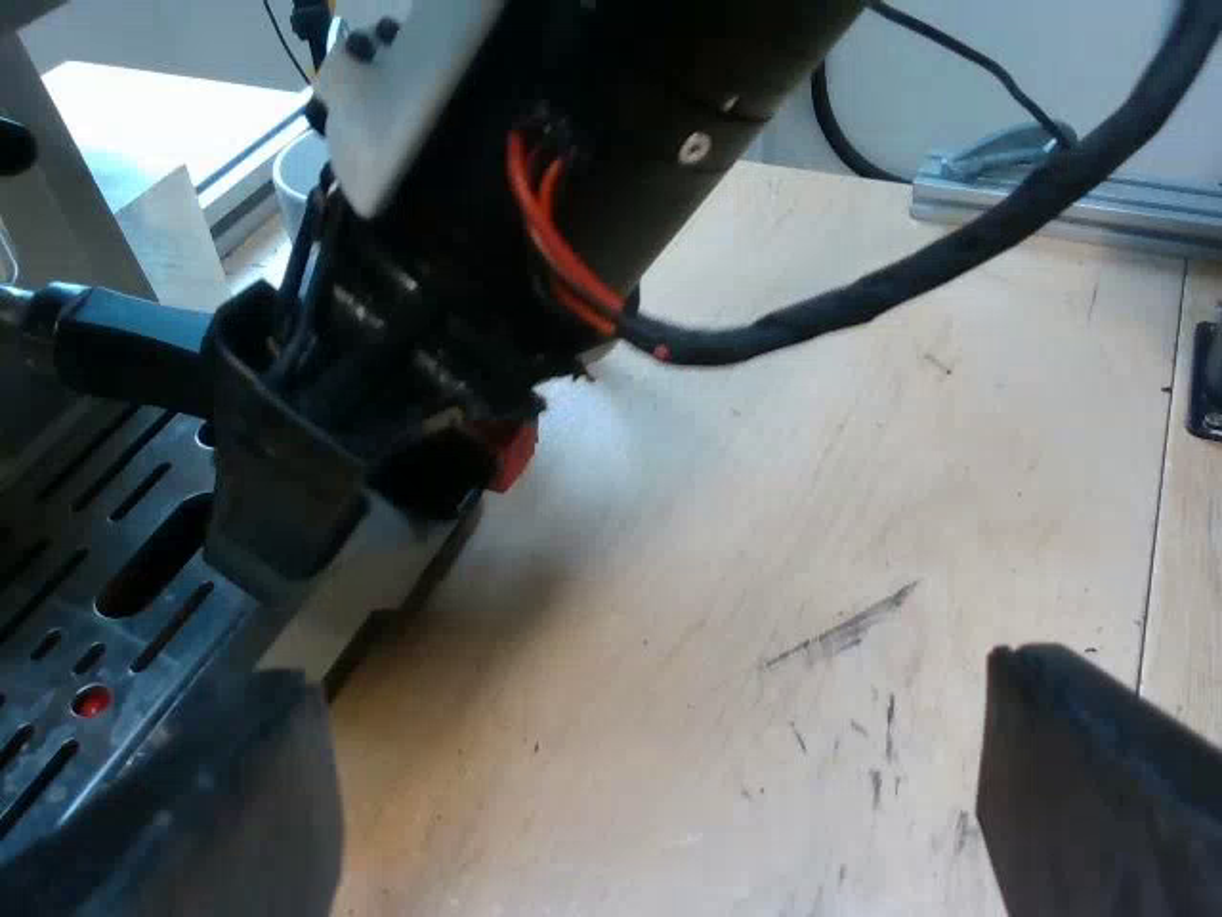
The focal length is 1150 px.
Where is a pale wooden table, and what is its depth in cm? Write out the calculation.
Location: (800, 495)
Edges: (449, 576), (1150, 576)
Span in the image = 1150 - 449 = 701 px
Actual span ~ 25.4 cm
Depth = focal length * actual span / span in the image = 1150 * 25.4 / 701 = 41.7 cm
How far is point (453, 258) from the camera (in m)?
0.21
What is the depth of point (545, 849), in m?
0.35
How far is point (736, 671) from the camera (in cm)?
39.5
